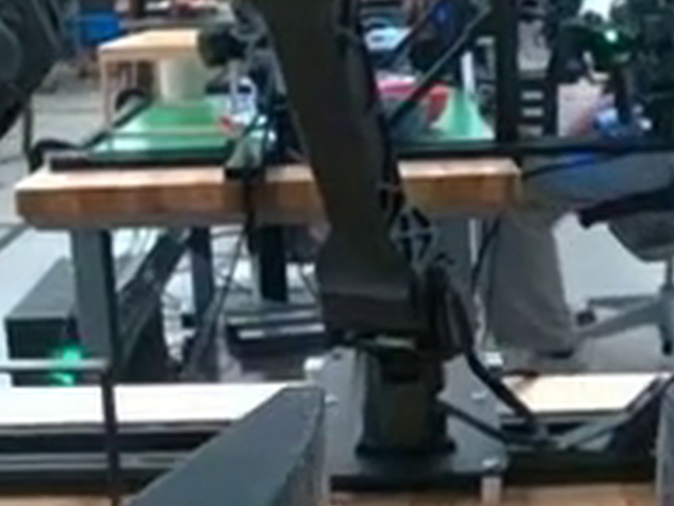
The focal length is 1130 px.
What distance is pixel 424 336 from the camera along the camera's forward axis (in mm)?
695

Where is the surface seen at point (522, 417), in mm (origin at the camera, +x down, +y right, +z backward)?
(108, 123, -745)

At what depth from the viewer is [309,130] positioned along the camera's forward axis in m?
0.612

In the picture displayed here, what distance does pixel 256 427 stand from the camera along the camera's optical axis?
3.69 inches

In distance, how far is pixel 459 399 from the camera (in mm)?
775

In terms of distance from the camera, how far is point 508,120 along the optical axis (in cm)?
194.2

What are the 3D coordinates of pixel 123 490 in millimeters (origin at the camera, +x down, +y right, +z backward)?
(150, -133, -724)

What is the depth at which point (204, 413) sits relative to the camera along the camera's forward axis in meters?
0.804

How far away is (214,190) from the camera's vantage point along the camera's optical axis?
169.0 centimetres

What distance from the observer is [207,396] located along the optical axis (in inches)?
33.42

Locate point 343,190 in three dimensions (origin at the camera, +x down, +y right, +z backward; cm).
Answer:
(-3.5, 0.5, -63.3)

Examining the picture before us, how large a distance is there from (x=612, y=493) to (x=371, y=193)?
243mm

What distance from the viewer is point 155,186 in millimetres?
1694
